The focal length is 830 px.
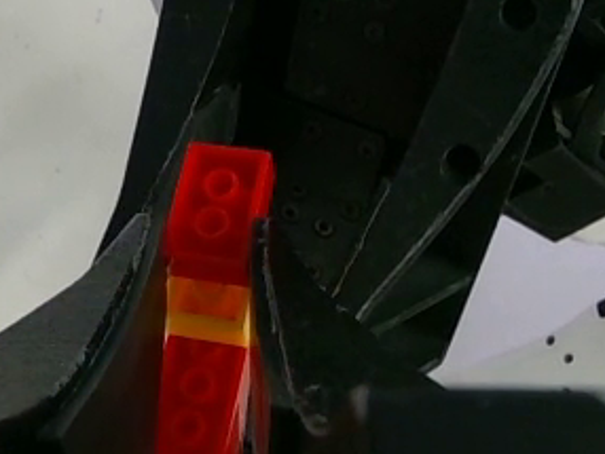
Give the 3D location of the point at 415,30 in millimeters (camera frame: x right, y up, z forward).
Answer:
(26, 45, 189)

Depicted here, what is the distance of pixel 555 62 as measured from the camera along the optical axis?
0.174 m

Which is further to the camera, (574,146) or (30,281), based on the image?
(30,281)

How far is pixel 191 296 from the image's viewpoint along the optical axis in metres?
0.152

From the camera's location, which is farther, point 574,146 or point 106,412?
point 574,146

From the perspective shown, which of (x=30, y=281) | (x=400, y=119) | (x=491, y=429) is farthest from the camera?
(x=30, y=281)

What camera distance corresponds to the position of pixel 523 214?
31.3cm

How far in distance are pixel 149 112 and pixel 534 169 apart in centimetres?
15.8

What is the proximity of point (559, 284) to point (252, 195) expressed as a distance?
2.623 ft

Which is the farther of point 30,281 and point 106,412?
point 30,281

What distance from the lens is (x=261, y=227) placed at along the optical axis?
0.445 feet

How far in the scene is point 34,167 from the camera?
54.7 centimetres

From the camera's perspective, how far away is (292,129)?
212 millimetres

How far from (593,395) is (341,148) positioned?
17.7 centimetres

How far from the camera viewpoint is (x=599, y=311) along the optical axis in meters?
0.533

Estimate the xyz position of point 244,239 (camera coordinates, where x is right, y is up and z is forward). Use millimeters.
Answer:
(-10, -2, 146)

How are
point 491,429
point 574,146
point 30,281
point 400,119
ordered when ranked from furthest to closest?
point 30,281 → point 574,146 → point 400,119 → point 491,429

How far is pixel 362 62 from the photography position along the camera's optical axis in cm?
19.7

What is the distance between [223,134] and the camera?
207 millimetres

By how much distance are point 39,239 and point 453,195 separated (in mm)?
409

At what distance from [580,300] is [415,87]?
761 millimetres

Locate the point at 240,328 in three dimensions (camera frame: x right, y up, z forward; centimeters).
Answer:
(-1.2, -1.8, 15.6)
